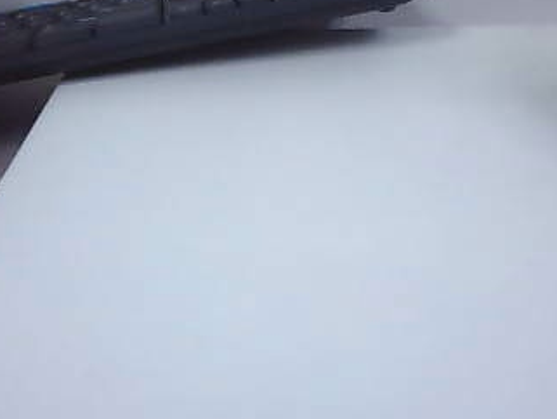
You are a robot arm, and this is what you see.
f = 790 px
As seen in the photo, which lies farther from the camera: pixel (x=129, y=59) or pixel (x=486, y=174)?
Pixel (x=129, y=59)
how far away is pixel (x=144, y=9) from the camera in this shot
[inches]
Approximately 18.8 in
Say the depth of pixel (x=87, y=79). [inches]
Approximately 17.6 in
What's the camera depth reading for pixel (x=42, y=65), in inches?
Approximately 17.2 in
Less than 37 in from the camera: is that where pixel (x=535, y=73) is?
Yes
